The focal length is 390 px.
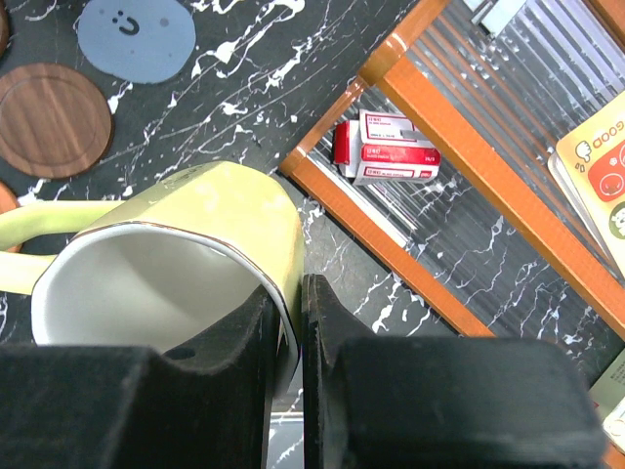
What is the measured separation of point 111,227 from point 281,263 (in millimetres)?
51

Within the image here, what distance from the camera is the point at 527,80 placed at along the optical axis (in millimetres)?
210

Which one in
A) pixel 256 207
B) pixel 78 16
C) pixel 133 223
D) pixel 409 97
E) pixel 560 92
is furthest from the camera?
pixel 78 16

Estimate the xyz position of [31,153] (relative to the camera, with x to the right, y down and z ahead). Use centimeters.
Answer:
(-21.9, -6.5, 29.5)

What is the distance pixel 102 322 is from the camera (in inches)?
5.48

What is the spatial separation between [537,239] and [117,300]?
21.0 cm

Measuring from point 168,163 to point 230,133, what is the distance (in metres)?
0.058

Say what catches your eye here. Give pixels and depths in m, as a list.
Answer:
- olive cup (210, 210): 0.122 m

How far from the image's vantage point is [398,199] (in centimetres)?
36.2

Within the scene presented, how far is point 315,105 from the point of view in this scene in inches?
13.52

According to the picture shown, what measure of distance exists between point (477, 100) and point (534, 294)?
0.271 m

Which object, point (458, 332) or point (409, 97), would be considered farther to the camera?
point (458, 332)

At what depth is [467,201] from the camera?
376mm

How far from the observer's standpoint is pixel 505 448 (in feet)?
0.096

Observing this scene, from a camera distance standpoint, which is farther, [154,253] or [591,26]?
[591,26]

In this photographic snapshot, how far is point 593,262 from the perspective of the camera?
0.718 ft

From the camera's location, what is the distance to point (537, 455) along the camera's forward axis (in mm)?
29

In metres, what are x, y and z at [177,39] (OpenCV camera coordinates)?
(-0.113, -0.165, 0.316)
